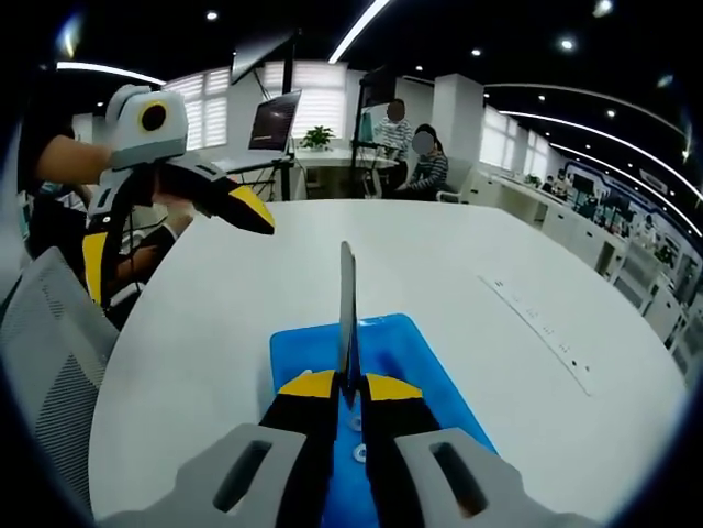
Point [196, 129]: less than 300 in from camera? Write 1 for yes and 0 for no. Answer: 1
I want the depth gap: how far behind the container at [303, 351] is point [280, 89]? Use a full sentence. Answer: The depth of point [280, 89] exceeds that of the container at [303, 351] by 112.9 in.
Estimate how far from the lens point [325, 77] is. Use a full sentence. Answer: Point [325, 77] lies at roughly 124.2 in from the camera.
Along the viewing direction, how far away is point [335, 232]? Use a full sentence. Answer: In camera coordinates, point [335, 232] has a depth of 18.9 in.
